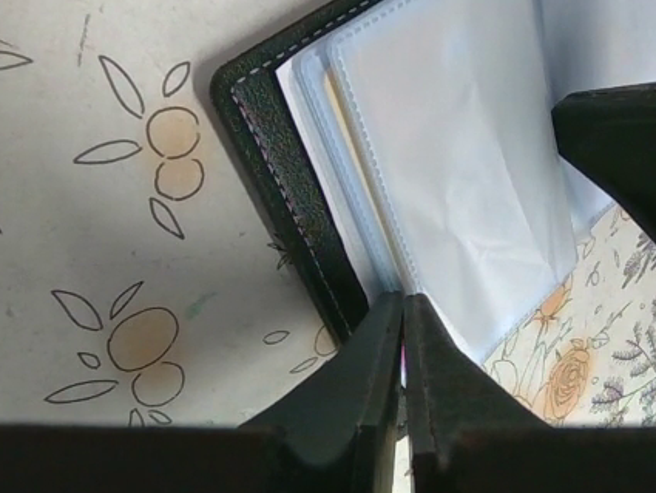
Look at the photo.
**Question:** Estimate the real-world distance between pixel (332,280) and pixel (423,322). In cm, please. Return JSON.
**Answer:** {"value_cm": 2.7}

**Question:** Pick the nearer of pixel (578,79) and pixel (332,280). Return JSON.
**Answer:** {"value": "pixel (332,280)"}

**Question:** Which is at less depth: pixel (167,382) or pixel (570,328)? Return JSON.
**Answer:** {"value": "pixel (167,382)"}

**Question:** By what amount is pixel (652,110) deeper than pixel (8,152)? In cm, please. Return JSON.
**Answer:** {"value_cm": 4.2}

**Question:** distance from camera to pixel (423,322)? In cm, please. Return JSON.
**Answer:** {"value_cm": 12.1}

